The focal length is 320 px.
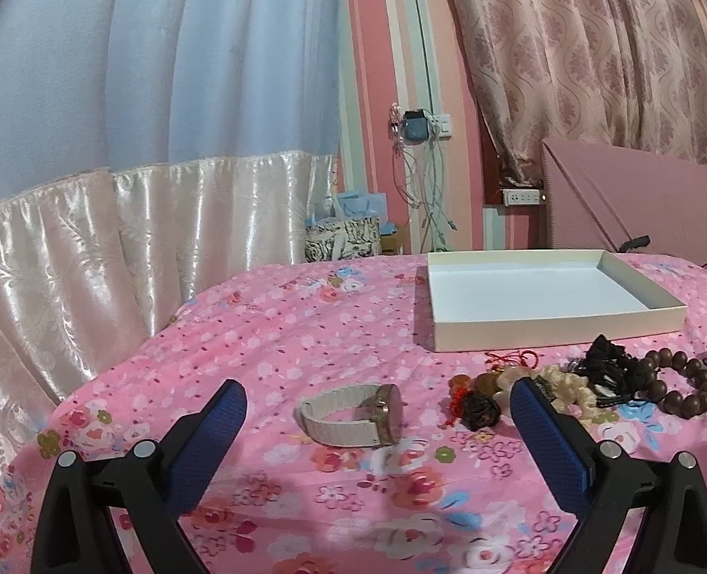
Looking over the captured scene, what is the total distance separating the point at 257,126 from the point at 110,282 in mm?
466

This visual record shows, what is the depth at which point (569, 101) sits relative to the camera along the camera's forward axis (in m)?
0.88

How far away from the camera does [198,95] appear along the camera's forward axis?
1.458 ft

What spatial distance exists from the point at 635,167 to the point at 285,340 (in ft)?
4.61

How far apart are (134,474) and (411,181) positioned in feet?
4.02

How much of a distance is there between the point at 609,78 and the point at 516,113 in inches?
19.50

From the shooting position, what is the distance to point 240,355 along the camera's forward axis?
1.044ft

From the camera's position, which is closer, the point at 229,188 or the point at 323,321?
the point at 323,321

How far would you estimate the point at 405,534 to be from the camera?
0.13 meters

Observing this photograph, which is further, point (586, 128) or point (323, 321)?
point (586, 128)

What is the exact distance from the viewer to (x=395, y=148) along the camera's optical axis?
112.9 cm

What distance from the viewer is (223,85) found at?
0.48 meters

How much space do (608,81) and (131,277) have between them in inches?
63.46

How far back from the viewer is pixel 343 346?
1.098 feet

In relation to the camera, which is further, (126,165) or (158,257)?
(158,257)

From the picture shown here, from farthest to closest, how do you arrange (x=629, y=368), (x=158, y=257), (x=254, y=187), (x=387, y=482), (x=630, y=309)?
(x=254, y=187)
(x=158, y=257)
(x=630, y=309)
(x=629, y=368)
(x=387, y=482)

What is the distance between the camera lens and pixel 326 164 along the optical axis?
3.828ft

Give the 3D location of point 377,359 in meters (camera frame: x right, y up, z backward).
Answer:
(0.023, -0.069, -0.305)

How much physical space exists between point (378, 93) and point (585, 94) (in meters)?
0.82

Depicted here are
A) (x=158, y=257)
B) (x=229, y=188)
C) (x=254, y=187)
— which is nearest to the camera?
(x=158, y=257)

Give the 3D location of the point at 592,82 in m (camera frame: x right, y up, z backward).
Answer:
(0.895, 0.800, -0.783)

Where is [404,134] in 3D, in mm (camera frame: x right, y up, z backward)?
(181, 567, -1087)

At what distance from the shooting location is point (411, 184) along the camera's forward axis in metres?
1.17
